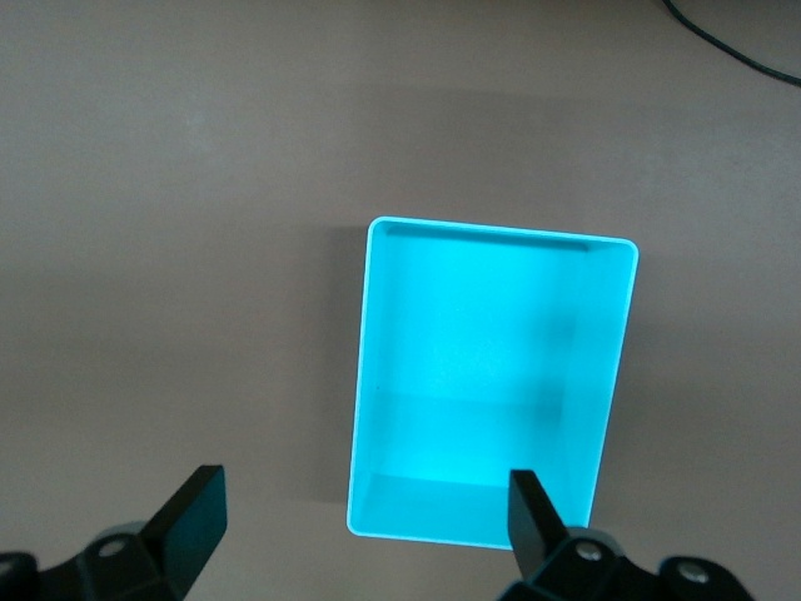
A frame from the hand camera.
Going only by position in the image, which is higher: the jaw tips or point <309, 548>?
The jaw tips.
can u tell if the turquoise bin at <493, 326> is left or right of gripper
right
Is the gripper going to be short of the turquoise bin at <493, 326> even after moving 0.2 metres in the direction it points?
Yes.
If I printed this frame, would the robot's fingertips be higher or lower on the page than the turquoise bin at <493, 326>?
Lower.
